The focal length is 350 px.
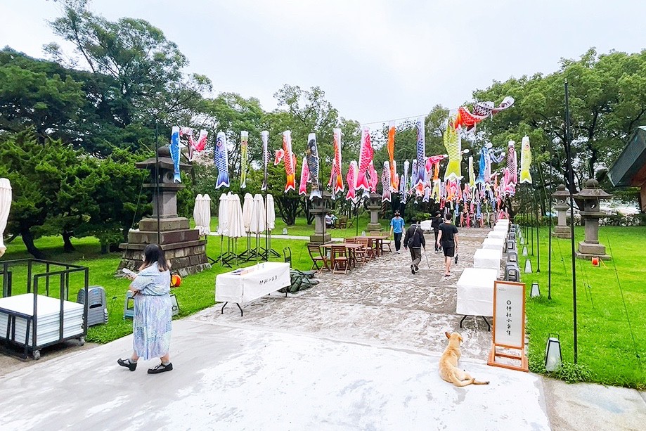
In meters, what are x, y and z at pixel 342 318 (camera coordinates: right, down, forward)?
(0.36, 1.89, 6.38)

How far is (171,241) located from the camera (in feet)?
34.0

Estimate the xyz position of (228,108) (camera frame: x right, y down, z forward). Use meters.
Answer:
(-9.14, -10.37, 33.91)

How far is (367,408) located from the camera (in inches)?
138

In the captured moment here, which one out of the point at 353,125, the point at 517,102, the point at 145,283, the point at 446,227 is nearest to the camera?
the point at 145,283

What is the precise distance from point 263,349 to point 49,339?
3.03 m

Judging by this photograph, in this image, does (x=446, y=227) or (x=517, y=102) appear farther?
(x=517, y=102)

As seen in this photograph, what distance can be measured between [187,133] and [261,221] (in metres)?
3.85

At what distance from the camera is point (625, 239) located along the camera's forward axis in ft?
64.9

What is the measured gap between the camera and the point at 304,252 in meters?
15.2

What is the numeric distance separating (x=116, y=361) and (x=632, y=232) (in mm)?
30608

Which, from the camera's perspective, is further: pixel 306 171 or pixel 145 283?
pixel 306 171

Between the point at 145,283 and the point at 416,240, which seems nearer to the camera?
the point at 145,283

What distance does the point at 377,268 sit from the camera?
11.6 meters

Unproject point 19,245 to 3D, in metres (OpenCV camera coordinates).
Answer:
(-16.18, 1.57, 18.61)

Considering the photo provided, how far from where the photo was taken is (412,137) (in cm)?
3228

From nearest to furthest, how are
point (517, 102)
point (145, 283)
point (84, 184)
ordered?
point (145, 283) → point (84, 184) → point (517, 102)

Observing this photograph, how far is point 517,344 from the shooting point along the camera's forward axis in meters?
4.55

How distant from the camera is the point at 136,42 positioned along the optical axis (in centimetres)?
3325

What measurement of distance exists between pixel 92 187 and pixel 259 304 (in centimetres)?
1064

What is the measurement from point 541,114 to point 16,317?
31880 mm

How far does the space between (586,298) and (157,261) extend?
8582 mm

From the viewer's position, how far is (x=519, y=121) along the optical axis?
28656 mm
